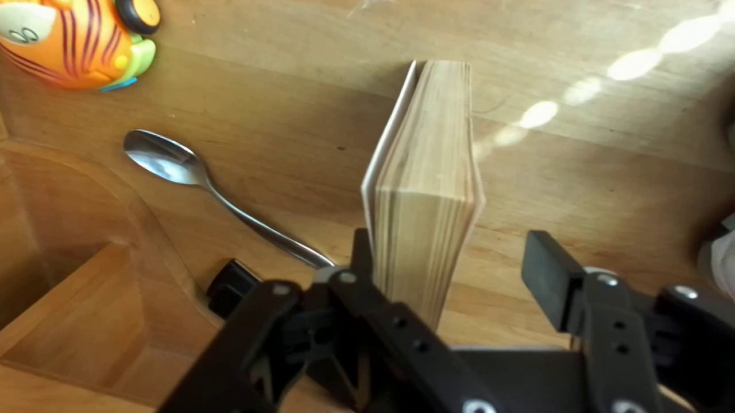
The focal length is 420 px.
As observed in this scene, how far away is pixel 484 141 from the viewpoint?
292 mm

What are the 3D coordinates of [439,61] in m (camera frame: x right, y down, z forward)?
(0.044, -0.093, 0.266)

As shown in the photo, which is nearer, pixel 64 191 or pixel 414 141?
pixel 414 141

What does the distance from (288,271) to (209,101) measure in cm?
16.3

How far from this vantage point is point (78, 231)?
391 mm

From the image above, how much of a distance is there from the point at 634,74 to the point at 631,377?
0.24m

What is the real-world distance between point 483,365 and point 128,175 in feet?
1.21

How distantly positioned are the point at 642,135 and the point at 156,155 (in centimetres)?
34.7

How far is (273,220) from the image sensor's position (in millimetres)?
362

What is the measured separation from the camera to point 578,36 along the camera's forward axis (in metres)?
0.25

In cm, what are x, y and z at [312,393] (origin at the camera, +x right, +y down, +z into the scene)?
(-6.1, 19.3, 43.7)

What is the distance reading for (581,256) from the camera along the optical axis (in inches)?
12.74

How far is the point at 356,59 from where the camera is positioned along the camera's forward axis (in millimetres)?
280

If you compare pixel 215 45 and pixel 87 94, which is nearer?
pixel 215 45

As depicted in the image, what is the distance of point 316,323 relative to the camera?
0.376ft

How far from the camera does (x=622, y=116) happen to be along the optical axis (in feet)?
0.88

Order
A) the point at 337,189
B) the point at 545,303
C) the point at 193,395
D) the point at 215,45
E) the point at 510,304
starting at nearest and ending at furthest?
the point at 193,395
the point at 545,303
the point at 215,45
the point at 337,189
the point at 510,304

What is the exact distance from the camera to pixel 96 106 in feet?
1.11

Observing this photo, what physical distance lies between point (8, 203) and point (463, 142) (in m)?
0.42

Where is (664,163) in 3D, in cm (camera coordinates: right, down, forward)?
(19.3, -2.9, 27.7)

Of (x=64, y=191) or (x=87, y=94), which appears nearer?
(x=87, y=94)

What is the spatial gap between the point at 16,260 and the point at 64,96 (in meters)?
0.17

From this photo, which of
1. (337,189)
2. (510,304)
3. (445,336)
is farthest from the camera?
(445,336)
